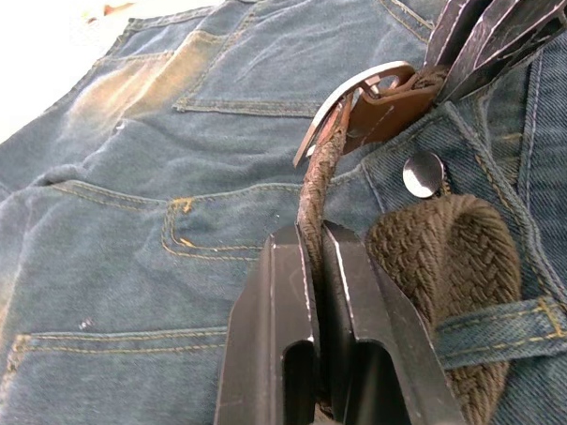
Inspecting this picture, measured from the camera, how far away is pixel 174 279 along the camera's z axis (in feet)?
0.598

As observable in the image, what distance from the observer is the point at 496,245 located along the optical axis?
0.100 m

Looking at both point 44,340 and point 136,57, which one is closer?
point 44,340

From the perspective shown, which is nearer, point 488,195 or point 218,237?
point 488,195

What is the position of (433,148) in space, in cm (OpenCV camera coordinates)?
(5.6, -2.4, 13.7)

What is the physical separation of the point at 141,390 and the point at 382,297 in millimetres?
134

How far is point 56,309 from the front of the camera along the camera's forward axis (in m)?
0.201

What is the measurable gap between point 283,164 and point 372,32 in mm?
119

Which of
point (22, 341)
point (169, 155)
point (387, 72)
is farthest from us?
point (169, 155)

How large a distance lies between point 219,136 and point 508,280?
0.601 ft

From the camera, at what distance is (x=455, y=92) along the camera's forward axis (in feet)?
0.429

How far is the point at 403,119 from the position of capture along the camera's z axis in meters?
0.138

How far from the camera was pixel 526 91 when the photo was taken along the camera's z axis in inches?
6.11

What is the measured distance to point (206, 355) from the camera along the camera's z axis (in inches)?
6.08

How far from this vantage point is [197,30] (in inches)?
13.31

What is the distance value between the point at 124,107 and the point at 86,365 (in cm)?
22.5

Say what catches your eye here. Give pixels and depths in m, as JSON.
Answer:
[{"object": "belt", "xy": [319, 187], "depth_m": 0.092}]

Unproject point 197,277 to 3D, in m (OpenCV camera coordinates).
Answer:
(-0.041, 0.031, 0.177)
